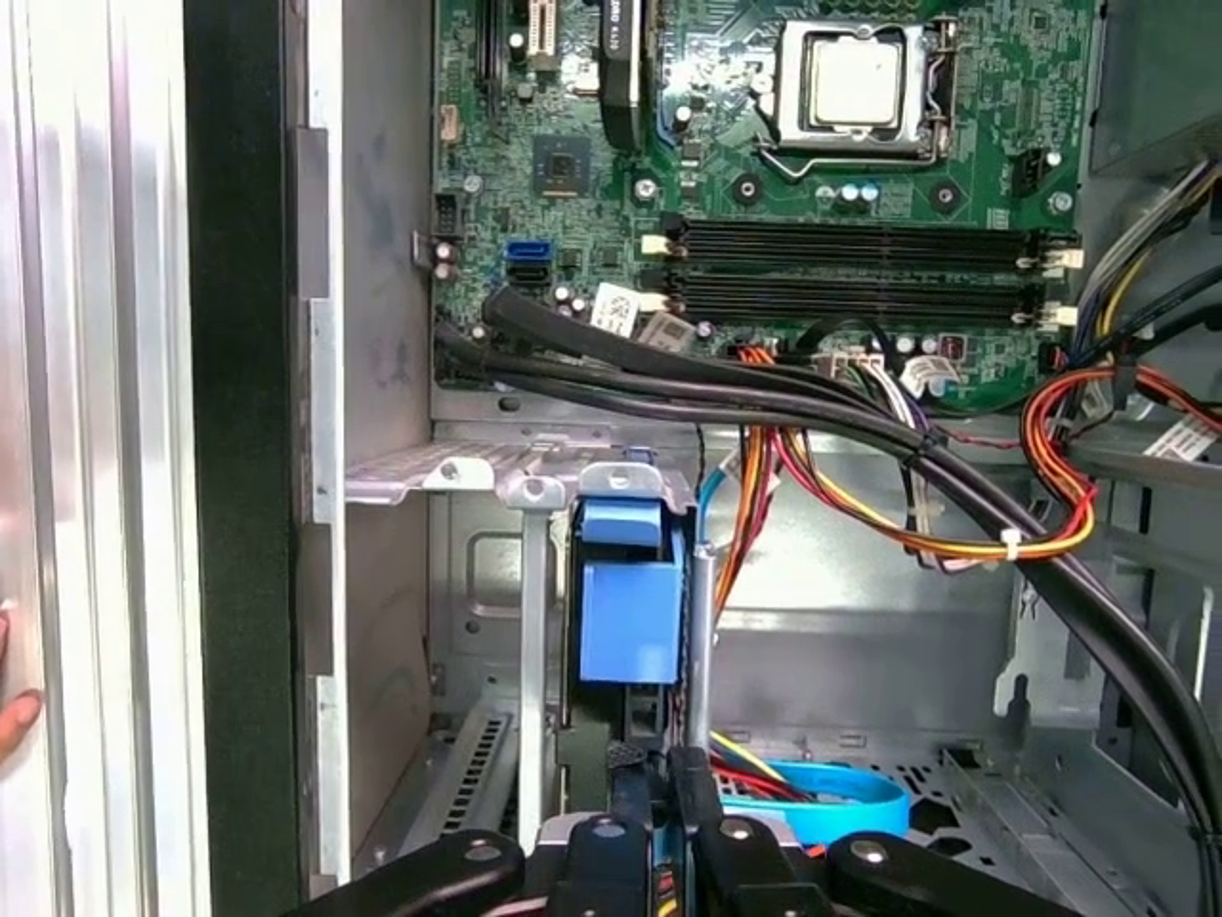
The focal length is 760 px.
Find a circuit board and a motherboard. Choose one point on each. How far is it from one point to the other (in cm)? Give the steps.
Circuit board: pixel (1024, 48), depth ≈ 28.3 cm
Motherboard: pixel (707, 176), depth ≈ 29.0 cm
Difference in the image plane ≈ 12.8 cm
Depth difference = 29.0 - 28.3 = 0.7 cm
Straight-line distance = √(difference in the image plane² + depth difference²) = √(12.8² + 0.7²) = 12.8 cm
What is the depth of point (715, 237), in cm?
28.7
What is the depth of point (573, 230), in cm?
29.4
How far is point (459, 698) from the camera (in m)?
0.330
